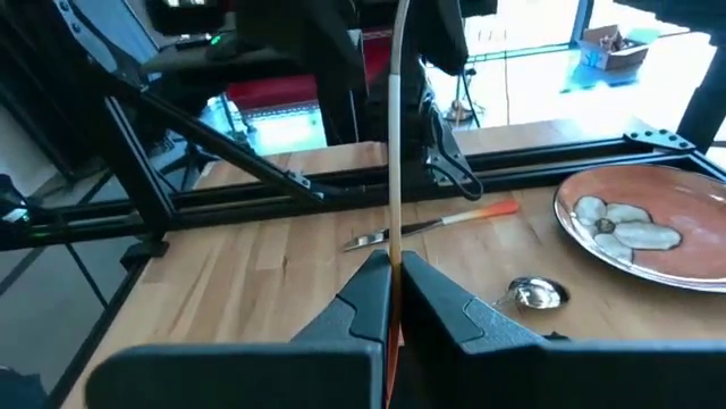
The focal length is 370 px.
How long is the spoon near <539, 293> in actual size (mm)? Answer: Approx. 58 millimeters
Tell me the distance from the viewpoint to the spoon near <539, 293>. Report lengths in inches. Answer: Approx. 14.0 inches
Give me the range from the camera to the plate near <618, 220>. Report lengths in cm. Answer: Approx. 42.3 centimeters
